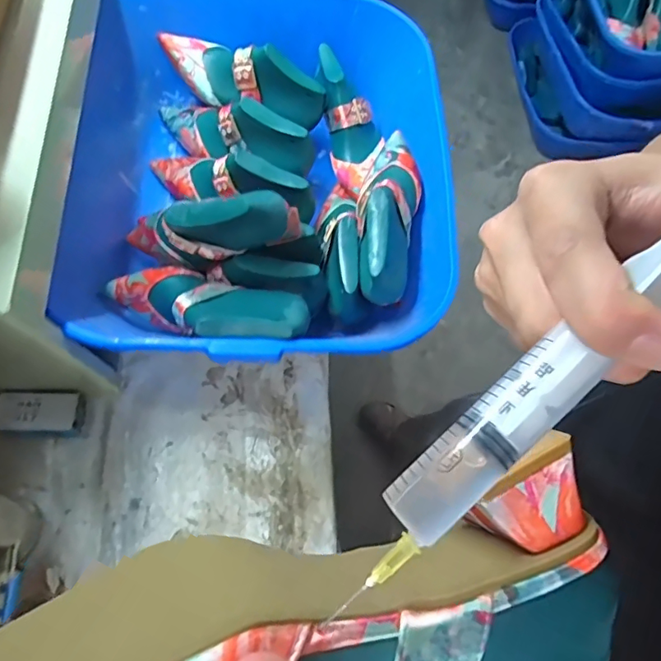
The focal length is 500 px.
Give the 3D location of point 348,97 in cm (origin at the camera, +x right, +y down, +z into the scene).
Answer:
(2.6, -34.7, 73.8)

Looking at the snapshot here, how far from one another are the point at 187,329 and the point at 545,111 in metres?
1.440

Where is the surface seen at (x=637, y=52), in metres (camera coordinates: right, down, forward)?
(0.752, -0.682, 1.212)

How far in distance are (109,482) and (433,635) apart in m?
0.592

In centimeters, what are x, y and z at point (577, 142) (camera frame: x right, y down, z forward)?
(75.4, -57.3, 151.4)

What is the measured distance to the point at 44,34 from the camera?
1.925 ft

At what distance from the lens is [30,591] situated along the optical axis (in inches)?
23.65

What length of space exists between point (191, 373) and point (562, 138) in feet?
4.657

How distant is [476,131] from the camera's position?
1.576 metres

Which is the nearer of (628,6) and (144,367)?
(144,367)

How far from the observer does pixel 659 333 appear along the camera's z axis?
0.451 feet

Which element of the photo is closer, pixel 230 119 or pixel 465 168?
pixel 230 119

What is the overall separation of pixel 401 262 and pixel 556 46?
4.026ft

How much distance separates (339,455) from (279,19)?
0.972 meters

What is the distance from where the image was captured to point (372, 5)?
29.50 inches

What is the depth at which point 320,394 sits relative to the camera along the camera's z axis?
721 millimetres

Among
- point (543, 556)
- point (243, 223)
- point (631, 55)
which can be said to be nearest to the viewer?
point (543, 556)

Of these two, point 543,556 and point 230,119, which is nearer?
point 543,556

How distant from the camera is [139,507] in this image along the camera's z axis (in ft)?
2.124

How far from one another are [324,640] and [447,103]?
1756mm

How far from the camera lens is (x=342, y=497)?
1.270 metres

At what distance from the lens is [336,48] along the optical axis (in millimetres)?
815

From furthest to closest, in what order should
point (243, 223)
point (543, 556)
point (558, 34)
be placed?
1. point (558, 34)
2. point (243, 223)
3. point (543, 556)
